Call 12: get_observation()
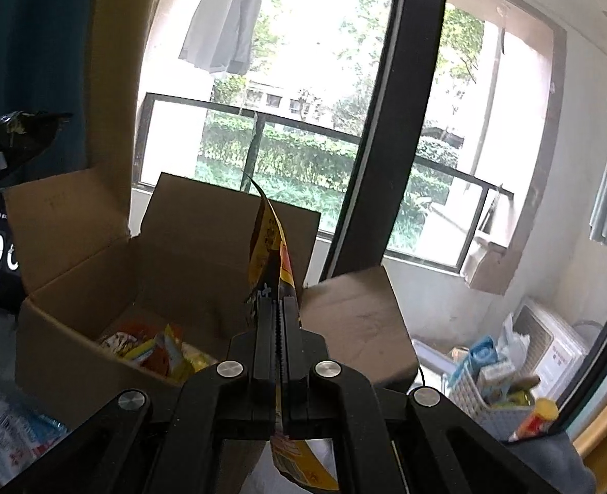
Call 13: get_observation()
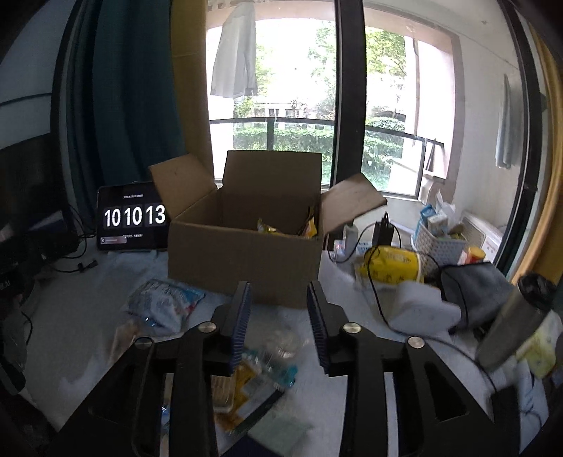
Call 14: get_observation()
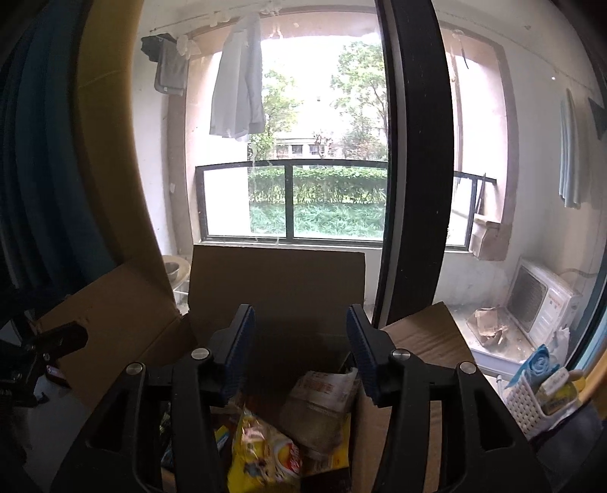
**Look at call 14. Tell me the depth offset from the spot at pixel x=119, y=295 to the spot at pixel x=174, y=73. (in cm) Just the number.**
76.7

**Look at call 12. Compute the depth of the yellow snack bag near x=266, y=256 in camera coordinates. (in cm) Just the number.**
14.5

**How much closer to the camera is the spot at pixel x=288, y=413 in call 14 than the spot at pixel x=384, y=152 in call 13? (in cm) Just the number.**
158.5

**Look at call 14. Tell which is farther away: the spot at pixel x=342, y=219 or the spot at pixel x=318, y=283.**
spot at pixel x=342, y=219

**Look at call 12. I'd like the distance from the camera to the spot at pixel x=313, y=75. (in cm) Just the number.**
164.1

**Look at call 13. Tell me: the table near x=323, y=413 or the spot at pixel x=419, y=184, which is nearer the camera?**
table near x=323, y=413

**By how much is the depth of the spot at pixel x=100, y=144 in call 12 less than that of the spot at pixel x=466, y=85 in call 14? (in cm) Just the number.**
93.7

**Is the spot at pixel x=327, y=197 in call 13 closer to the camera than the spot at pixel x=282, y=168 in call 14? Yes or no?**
Yes.

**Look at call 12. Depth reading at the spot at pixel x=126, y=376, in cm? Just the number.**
21.8

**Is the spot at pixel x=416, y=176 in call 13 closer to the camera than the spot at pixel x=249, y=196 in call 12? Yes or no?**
No.

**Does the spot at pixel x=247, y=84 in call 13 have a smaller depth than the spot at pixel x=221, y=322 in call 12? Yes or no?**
No.

